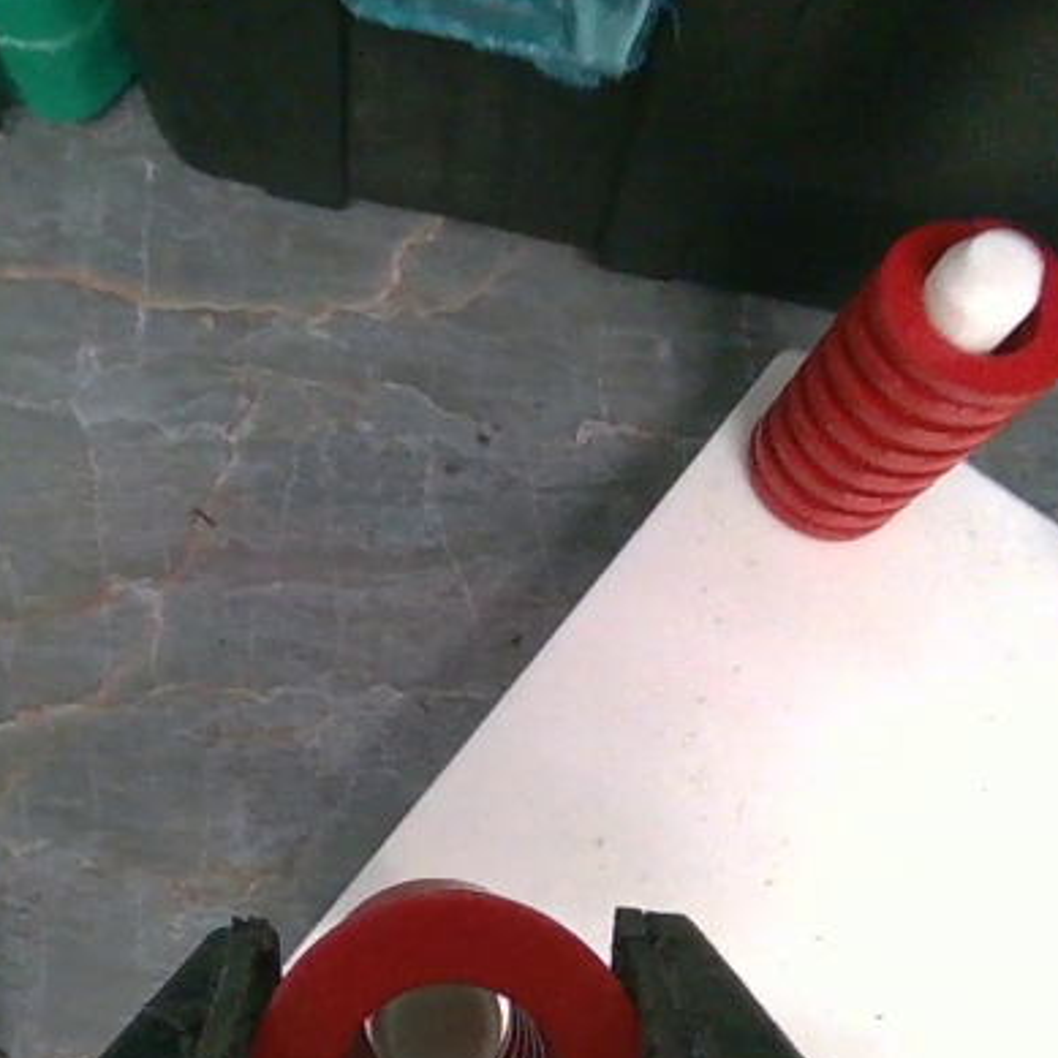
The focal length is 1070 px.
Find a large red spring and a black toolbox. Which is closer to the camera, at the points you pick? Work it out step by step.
Large red spring: pixel (890, 406), depth ≈ 15.5 cm
Black toolbox: pixel (792, 123), depth ≈ 17.9 cm
Compare the depths: 15.5 < 17.9
Closer: large red spring
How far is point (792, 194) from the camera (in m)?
0.194
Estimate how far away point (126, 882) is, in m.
0.181
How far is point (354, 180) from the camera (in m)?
0.223
